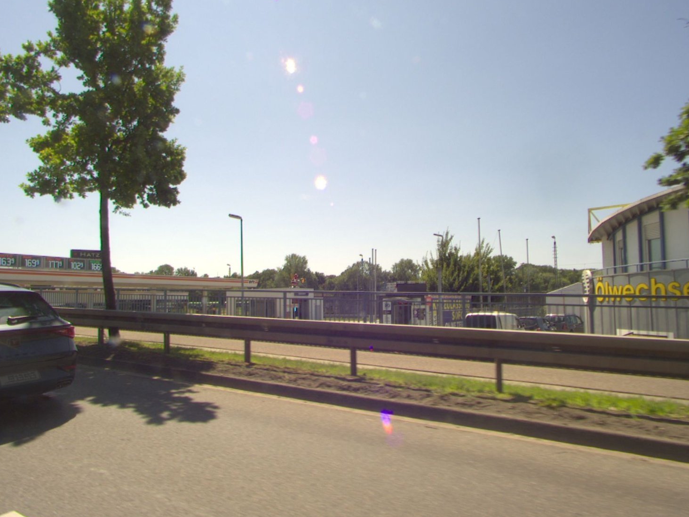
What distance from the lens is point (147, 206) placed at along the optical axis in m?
11.1

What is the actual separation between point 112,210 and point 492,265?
28.3m

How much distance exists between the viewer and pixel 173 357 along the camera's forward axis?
7564 millimetres

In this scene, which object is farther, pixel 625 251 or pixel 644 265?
pixel 625 251

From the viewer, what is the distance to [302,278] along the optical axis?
61.9 m

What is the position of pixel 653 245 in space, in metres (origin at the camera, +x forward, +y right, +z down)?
(18.41, 12.34, -0.48)

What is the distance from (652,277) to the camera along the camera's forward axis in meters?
16.6

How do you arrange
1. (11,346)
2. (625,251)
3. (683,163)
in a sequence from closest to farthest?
(11,346) → (683,163) → (625,251)

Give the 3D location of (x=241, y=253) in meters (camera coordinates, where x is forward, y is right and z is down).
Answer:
(24.23, -5.41, -0.25)

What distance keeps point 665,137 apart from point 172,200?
8.67 meters

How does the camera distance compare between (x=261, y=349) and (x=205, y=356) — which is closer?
(x=205, y=356)

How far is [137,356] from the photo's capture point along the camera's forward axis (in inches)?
307

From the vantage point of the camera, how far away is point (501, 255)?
28654 mm

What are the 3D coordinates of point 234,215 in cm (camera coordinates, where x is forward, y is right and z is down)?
(2451, -579, -217)

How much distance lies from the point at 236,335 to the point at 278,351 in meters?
2.50

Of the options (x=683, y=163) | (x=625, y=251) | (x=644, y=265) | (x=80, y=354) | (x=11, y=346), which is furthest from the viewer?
(x=625, y=251)

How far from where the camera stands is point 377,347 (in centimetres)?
581

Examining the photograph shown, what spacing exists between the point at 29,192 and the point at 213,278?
41.2 metres

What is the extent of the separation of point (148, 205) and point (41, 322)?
657 centimetres

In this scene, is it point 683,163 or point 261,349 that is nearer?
point 683,163

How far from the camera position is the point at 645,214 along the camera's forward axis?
18685 mm

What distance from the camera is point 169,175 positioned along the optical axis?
33.2ft

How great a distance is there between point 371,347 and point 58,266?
40.2 meters
